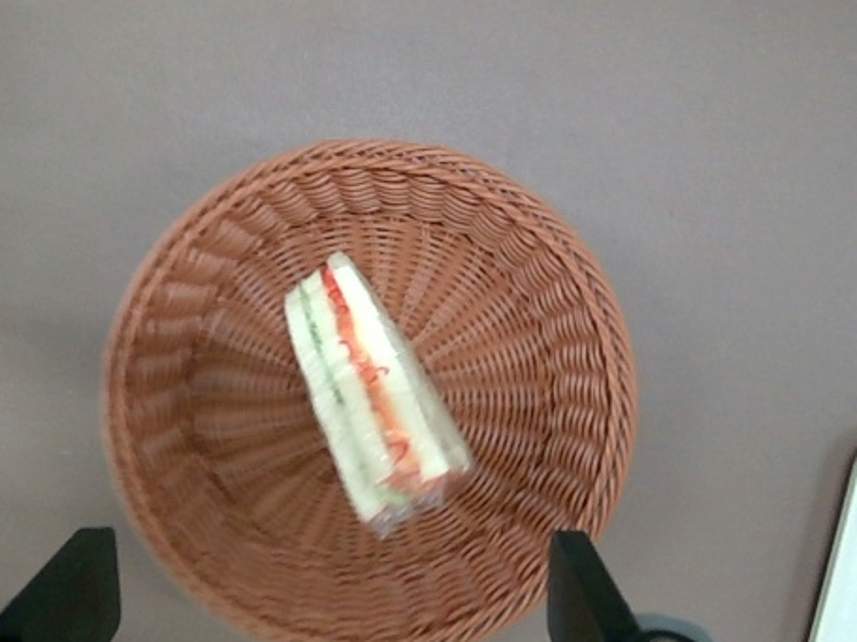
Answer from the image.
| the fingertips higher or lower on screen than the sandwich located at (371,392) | lower |
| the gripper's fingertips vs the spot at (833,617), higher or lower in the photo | higher |
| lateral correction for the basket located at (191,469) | left |
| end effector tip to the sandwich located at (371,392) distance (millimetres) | 190 |
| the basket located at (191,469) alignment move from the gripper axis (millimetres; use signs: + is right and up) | [-108, -90] |
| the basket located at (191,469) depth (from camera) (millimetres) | 439 |
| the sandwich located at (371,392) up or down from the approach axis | down |
